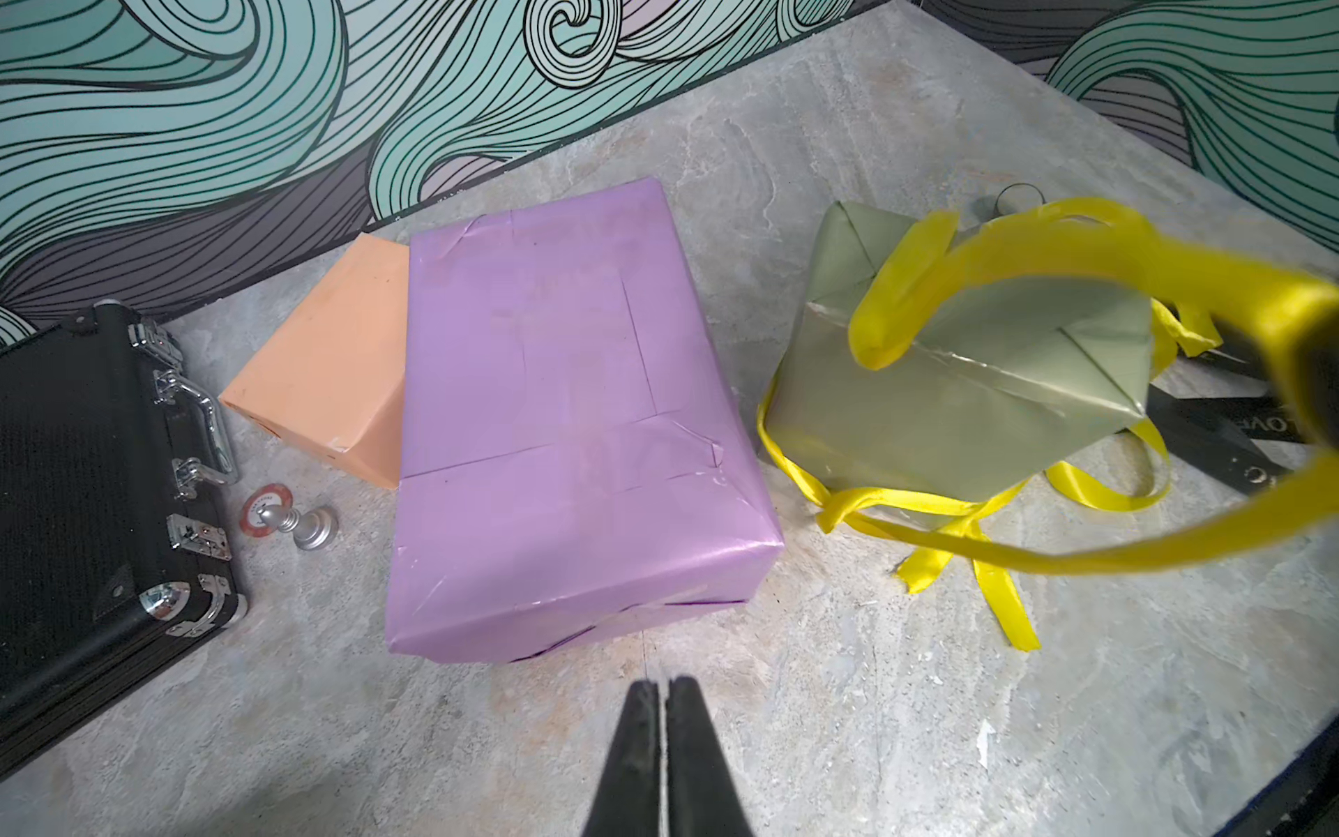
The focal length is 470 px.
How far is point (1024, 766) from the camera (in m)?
0.26
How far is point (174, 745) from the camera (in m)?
0.30
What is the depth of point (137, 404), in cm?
35.4
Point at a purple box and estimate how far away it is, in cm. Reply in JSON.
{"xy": [588, 518], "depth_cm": 21.0}
